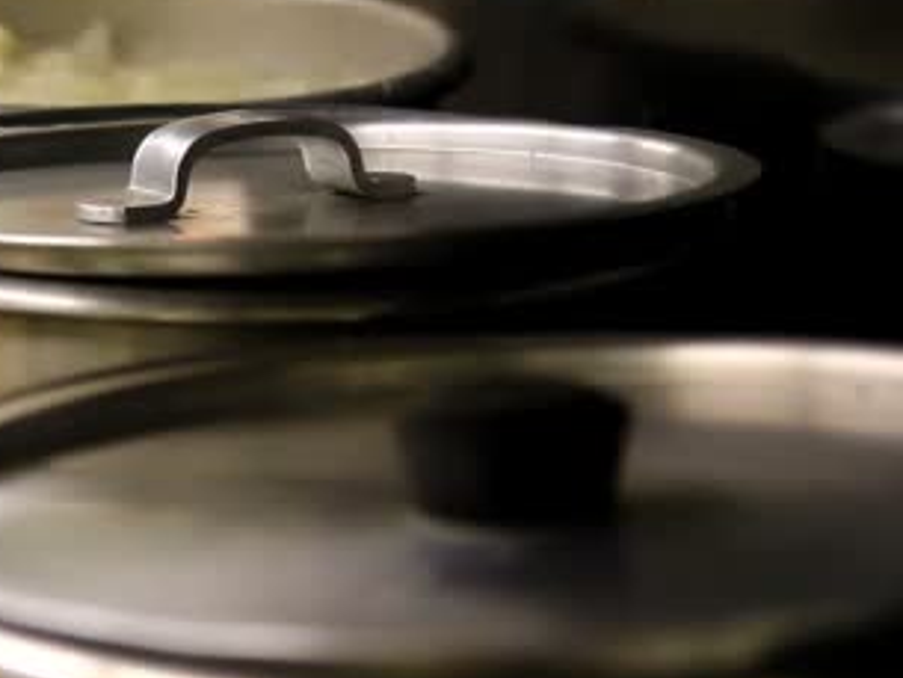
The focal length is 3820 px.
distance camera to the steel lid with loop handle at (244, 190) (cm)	139
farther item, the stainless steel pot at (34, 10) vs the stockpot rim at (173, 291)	stainless steel pot
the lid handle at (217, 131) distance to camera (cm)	131
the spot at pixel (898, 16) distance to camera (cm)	158
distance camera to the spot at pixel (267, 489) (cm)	109
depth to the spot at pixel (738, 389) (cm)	114
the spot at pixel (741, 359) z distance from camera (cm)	114
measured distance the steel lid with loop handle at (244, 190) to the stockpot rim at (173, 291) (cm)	18
